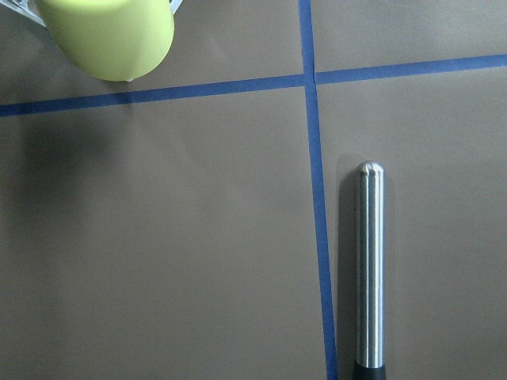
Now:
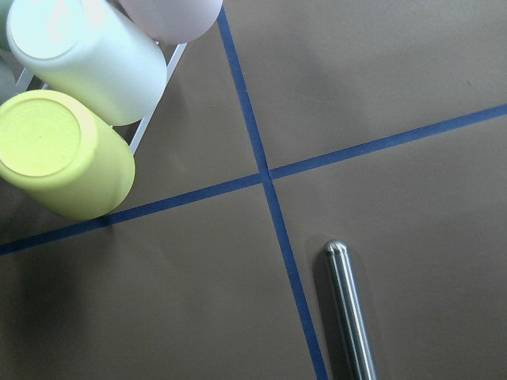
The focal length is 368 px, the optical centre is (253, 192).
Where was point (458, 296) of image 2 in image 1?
[482, 241]
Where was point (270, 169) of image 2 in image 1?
[316, 72]
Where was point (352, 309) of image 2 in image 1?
[374, 234]
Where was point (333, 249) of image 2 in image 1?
[368, 170]
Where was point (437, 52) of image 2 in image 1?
out of view
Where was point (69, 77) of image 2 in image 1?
out of view
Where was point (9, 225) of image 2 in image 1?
[15, 84]
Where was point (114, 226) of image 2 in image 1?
[134, 105]
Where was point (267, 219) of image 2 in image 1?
[302, 127]
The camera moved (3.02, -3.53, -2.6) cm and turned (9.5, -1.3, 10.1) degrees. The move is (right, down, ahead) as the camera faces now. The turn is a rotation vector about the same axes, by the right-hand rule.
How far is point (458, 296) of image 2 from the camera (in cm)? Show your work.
Same point in image 1: (482, 241)
Lens distortion: small
With the camera's turn undone = (482, 241) rotated by (-9.5, 1.3, -10.1) degrees = (511, 262)
Parallax in x = 511 - 458 = 53 px
Pixels from centre = 511 - 253 = 258 px
Depth = (focal length * move right - pixels from centre * move ahead) / parallax = (368 * 3.02 - 258 * (-2.6)) / 53 = (1111.36 - (-670.8)) / 53 = 1782.16 / 53 = 33.6 cm
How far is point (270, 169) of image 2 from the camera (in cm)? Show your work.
Same point in image 1: (316, 72)
Lens distortion: small
With the camera's turn undone = (316, 72) rotated by (-9.5, 1.3, -10.1) degrees = (306, 127)
Parallax in y = 127 - 169 = -42 px
Pixels from centre = 127 - 192 = -65 px
Depth = (focal length * move down - pixels from centre * move ahead) / parallax = (368 * (-3.53) - (-65) * (-2.6)) / (-42) = (-1299.04 - 169) / (-42) = -1468.04 / (-42) = 35.0 cm
